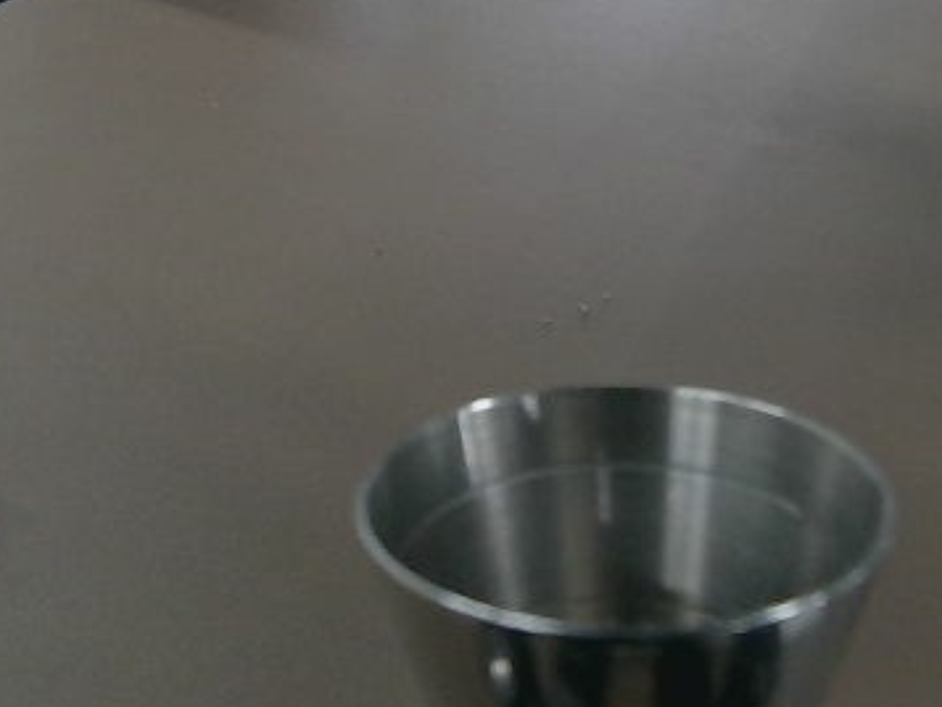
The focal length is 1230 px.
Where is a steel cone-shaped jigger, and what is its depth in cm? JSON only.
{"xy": [629, 571], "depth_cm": 13.5}
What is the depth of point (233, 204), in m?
0.625
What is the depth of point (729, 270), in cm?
62.4
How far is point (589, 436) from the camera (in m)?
0.135
